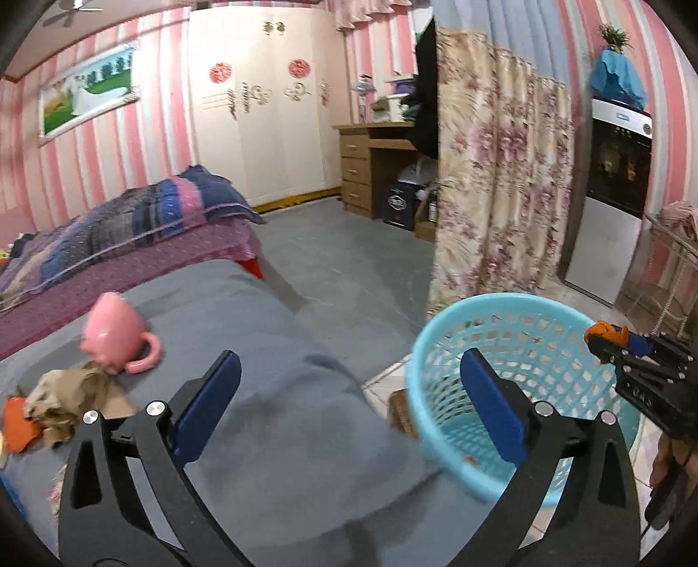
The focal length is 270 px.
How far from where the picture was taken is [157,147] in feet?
6.488

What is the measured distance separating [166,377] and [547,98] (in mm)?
1227

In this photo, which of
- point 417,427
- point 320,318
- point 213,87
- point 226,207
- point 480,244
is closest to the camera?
point 417,427

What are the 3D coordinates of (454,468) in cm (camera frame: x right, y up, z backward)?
(6.7, -12.1, -13.0)

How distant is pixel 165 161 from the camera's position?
2.102 m

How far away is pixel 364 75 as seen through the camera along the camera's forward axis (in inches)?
65.90

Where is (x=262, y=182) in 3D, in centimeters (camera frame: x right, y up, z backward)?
(-78.9, 86.3, -227.2)

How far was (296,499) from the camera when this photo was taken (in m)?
0.124

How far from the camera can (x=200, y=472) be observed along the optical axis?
0.434 ft

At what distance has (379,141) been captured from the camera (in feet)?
5.396

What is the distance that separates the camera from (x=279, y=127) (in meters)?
2.129

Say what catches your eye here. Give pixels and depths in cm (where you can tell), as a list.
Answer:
- cup [114, 334]
- basket [515, 305]: 28.0 cm

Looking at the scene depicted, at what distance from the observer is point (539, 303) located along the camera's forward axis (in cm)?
26.5

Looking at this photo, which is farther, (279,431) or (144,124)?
(144,124)

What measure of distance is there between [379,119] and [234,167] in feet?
4.291

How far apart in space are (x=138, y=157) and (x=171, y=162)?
0.396 metres

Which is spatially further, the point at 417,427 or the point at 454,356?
the point at 454,356

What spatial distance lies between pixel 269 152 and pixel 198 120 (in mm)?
736
